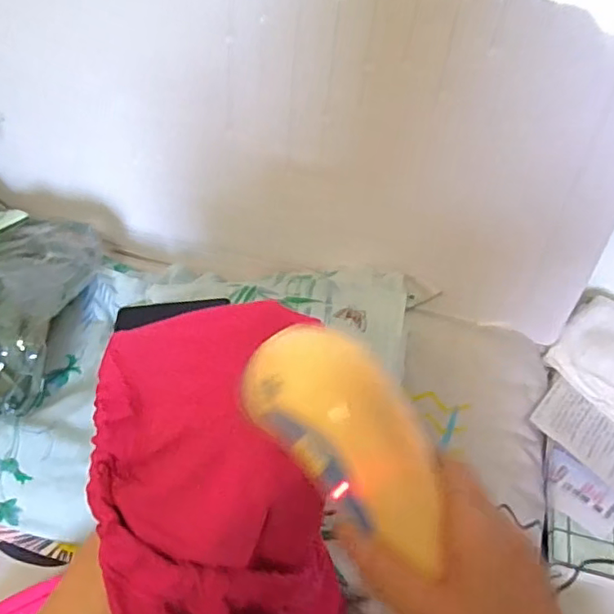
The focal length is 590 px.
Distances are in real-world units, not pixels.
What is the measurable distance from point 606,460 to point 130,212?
751 millimetres

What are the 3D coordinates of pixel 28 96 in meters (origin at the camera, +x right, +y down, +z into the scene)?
(-0.442, -0.327, 0.886)

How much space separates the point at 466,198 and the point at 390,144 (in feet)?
0.37

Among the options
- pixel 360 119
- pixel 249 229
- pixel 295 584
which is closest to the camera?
pixel 295 584

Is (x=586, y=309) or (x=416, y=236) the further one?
(x=586, y=309)

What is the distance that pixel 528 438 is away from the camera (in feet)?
2.53

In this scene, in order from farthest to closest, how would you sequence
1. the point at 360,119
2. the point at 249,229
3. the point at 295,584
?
the point at 249,229 > the point at 360,119 > the point at 295,584

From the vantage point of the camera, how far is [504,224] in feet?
2.47

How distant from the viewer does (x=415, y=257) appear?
0.81 metres

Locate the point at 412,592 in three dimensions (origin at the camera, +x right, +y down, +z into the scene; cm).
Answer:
(4.4, 12.4, 25.5)

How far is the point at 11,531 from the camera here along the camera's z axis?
63.7 centimetres

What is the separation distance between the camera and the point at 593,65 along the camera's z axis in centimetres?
63.9

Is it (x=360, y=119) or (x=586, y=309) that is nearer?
(x=360, y=119)

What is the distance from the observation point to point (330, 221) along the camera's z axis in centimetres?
82.0

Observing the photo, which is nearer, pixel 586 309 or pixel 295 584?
pixel 295 584

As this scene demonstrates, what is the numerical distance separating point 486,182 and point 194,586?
22.93 inches

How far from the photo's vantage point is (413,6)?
640 mm

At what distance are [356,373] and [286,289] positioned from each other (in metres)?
0.49

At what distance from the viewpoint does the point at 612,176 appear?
68.6 centimetres

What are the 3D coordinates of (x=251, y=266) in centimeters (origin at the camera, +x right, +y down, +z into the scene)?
(-9.0, -5.7, 87.6)

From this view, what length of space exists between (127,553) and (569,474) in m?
0.61

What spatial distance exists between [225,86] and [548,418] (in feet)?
1.88

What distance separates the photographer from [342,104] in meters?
0.72
